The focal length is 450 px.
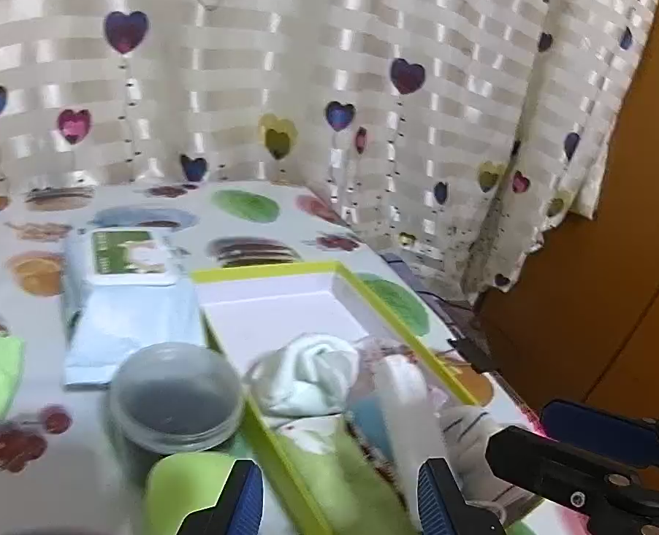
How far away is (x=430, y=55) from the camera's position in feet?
2.337

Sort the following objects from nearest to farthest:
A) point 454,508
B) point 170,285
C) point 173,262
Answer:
point 454,508
point 170,285
point 173,262

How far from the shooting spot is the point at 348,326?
0.401m

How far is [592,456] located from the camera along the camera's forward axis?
0.116 meters

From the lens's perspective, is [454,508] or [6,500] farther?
[6,500]

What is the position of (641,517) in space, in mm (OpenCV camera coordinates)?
(83, 61, 84)

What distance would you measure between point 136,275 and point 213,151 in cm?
41.8

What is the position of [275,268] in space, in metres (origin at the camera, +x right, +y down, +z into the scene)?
(-0.048, 0.001, 0.400)

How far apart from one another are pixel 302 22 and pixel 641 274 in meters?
0.811

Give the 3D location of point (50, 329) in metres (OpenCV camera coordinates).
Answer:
(-0.217, 0.038, 0.301)

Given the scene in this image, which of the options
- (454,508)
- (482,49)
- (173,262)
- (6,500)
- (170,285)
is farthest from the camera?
(482,49)

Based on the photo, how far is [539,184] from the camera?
0.878m

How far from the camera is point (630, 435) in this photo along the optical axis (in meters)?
0.143

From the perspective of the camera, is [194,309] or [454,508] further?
[194,309]

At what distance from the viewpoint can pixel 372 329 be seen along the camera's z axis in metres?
0.395

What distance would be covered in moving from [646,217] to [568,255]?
0.219 m

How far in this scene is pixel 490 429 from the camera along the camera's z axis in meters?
0.260

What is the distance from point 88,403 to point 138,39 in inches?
19.69

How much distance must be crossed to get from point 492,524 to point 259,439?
187 mm

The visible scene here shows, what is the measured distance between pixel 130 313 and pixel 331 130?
482 mm

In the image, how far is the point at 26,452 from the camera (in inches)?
8.17

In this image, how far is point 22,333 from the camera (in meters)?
0.289

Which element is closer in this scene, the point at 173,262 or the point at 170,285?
the point at 170,285
